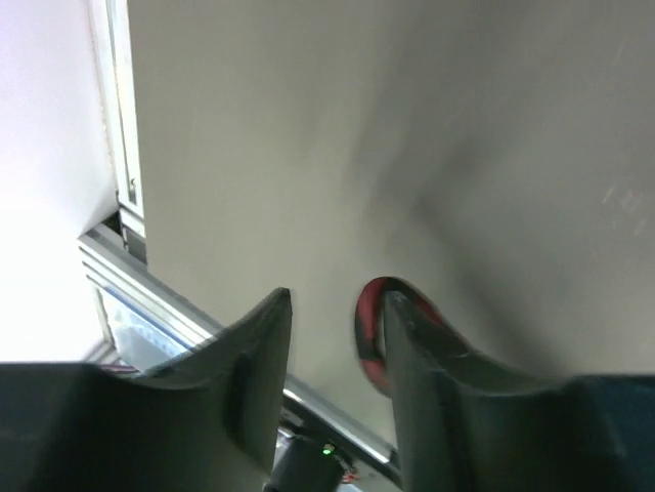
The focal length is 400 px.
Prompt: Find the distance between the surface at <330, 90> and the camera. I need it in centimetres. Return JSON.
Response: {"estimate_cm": 14.5}

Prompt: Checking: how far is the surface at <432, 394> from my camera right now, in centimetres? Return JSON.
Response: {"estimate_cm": 6.4}

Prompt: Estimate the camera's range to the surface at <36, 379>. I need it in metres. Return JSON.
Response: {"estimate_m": 0.034}

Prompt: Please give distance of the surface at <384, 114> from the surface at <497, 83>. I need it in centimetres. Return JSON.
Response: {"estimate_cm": 3.9}

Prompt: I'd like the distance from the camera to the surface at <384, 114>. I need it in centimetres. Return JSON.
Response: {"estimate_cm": 14.1}

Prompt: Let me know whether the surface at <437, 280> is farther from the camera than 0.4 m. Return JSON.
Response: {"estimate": false}

